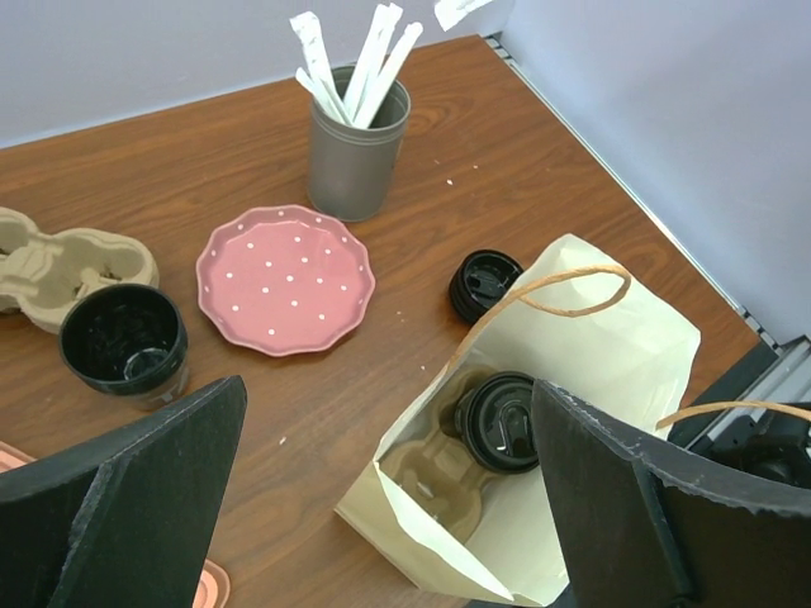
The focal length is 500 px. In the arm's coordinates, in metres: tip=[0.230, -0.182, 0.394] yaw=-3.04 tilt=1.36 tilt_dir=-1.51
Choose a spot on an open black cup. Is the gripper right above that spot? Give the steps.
Open black cup: at (124, 340)
Going straight down, the gripper lands at: (321, 525)
Gap right in the picture ≈ -0.193 m
Gap up in the picture ≈ 0.145 m
Picture right, in the arm's axes = (cos(yaw), sin(yaw)) = (cos(-3.04), sin(-3.04)) = (-0.995, -0.101)
Picture up, in the arm's axes = (-sin(yaw), cos(yaw)) = (0.101, -0.995)
Move = gap right × picture right + gap up × picture up = -0.193 × (-0.995, -0.101) + 0.145 × (0.101, -0.995) = (0.207, -0.125) m
Goal = tip + move = (0.230, -0.182) + (0.207, -0.125) = (0.437, -0.307) m
Length of the move = √(0.207² + (-0.125)²) = 0.242 m
Lined up (within 0.02 m)? 0.242 ≥ 0.02, so no
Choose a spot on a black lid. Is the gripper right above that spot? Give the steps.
Black lid: at (501, 421)
Going straight down, the gripper lands at: (321, 525)
Gap right in the picture ≈ 0.143 m
Gap up in the picture ≈ 0.075 m
Picture right, in the arm's axes = (cos(yaw), sin(yaw)) = (cos(-3.04), sin(-3.04)) = (-0.995, -0.101)
Picture up, in the arm's axes = (-sin(yaw), cos(yaw)) = (0.101, -0.995)
Move = gap right × picture right + gap up × picture up = 0.143 × (-0.995, -0.101) + 0.075 × (0.101, -0.995) = (-0.135, -0.089) m
Goal = tip + move = (0.230, -0.182) + (-0.135, -0.089) = (0.095, -0.271) m
Length of the move = √((-0.135)² + (-0.089)²) = 0.162 m
Lined up (within 0.02 m)? 0.162 ≥ 0.02, so no
